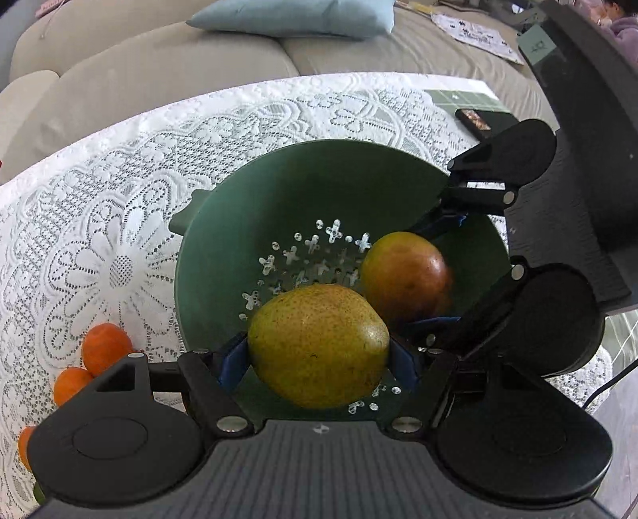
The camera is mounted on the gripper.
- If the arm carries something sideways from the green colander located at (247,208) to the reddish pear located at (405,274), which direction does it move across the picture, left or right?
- right
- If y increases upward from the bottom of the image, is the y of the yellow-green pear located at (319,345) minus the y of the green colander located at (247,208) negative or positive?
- negative
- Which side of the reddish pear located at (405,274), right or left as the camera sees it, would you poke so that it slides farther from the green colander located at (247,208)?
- left
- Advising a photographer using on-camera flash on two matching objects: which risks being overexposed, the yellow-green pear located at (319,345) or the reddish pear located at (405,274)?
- the yellow-green pear
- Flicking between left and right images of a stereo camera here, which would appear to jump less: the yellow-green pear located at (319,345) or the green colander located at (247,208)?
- the green colander
